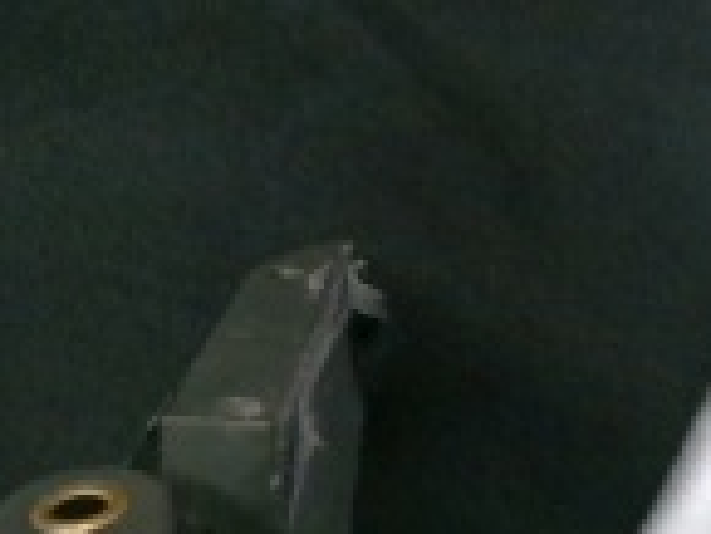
> Is it the case that the spot at pixel x=688, y=399 lies farther from the camera than the spot at pixel x=242, y=399?
Yes
> Give the depth of the spot at pixel x=296, y=178 relative to the camera. [inches]
Approximately 5.5 inches
> Is the camera more than 2 inches away from the spot at pixel x=105, y=301?
Yes
> depth check: the spot at pixel x=409, y=12 beyond the spot at pixel x=2, y=320?
Yes
> What distance separates the spot at pixel x=120, y=286 from the camera? [inches]
Approximately 5.2 inches
